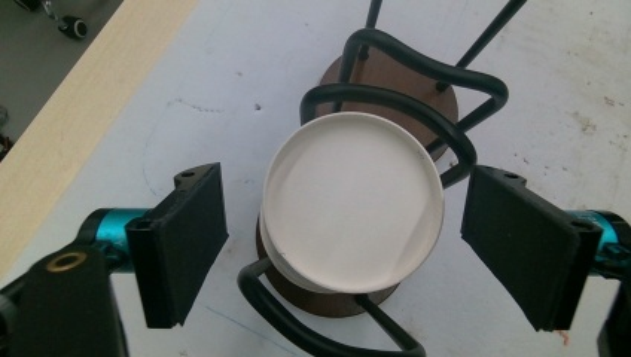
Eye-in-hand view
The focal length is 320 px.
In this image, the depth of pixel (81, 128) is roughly 26 centimeters.
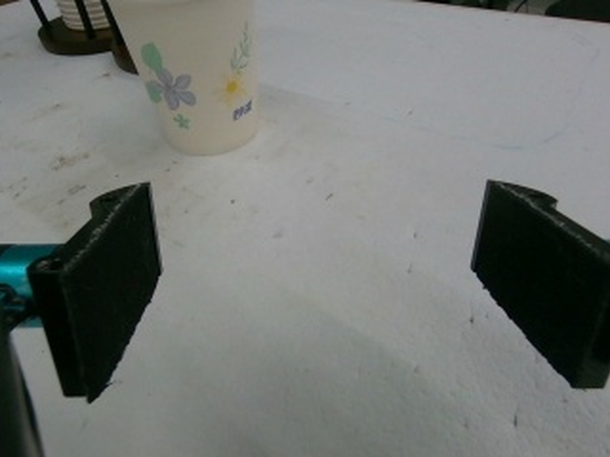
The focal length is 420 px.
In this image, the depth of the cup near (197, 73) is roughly 18 centimeters.
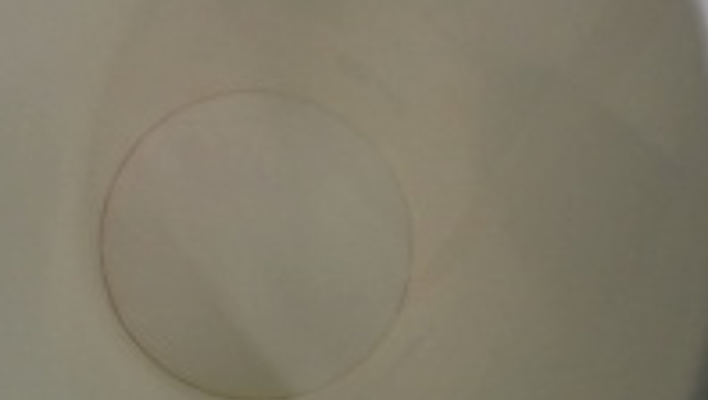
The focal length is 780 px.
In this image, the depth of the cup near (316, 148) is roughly 12 centimeters.
